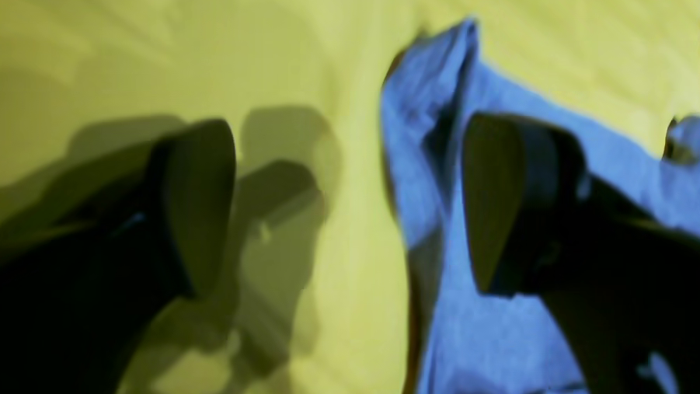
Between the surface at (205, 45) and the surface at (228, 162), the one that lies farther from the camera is the surface at (205, 45).
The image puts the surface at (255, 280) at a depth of 15 cm.
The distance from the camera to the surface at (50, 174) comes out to 12 cm.
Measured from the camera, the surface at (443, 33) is 20 cm away.
